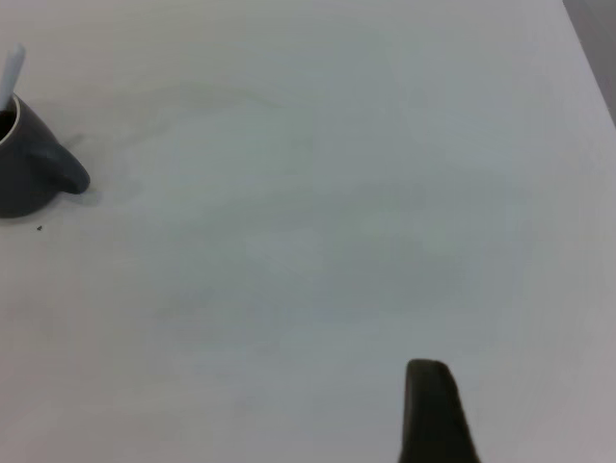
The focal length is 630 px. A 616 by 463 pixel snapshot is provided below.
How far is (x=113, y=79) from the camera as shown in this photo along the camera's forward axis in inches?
24.91

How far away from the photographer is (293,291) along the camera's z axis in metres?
0.515

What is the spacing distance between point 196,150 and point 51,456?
0.282 metres

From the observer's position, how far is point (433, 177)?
56.5 centimetres

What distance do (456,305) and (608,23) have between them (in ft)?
1.461

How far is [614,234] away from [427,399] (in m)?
0.487

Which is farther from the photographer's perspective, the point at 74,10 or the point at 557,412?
the point at 74,10

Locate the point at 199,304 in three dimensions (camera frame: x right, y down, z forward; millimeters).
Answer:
(-87, 59, 512)

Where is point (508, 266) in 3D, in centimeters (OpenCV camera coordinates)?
(16.4, 2.9, 52.0)

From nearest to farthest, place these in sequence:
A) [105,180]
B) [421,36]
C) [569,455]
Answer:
1. [569,455]
2. [105,180]
3. [421,36]

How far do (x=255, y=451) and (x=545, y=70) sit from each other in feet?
1.464

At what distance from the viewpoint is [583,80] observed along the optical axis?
0.614 metres

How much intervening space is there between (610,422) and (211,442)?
11.28 inches

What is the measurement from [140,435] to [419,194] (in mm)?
300

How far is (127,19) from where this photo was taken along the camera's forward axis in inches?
26.51

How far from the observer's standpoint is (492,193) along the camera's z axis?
0.555 m

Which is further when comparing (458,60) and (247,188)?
(458,60)

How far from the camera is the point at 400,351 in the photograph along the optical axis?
488 mm

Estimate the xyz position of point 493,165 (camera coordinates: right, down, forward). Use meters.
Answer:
(0.167, -0.059, 0.569)

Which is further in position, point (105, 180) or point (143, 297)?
point (105, 180)

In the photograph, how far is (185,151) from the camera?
1.925ft

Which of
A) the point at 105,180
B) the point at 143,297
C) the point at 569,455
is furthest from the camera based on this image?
the point at 105,180

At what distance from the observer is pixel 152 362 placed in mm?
490
